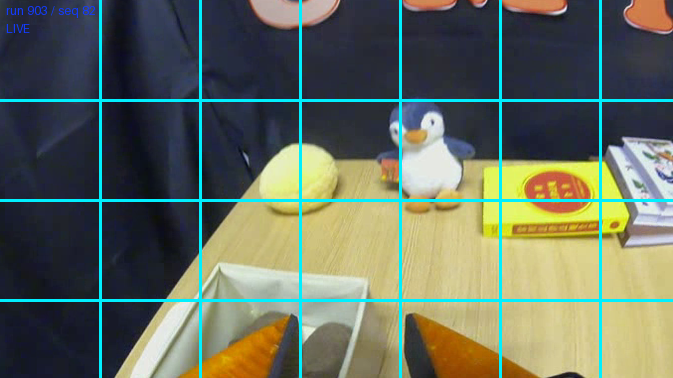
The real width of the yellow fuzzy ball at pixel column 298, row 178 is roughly 16.3cm.
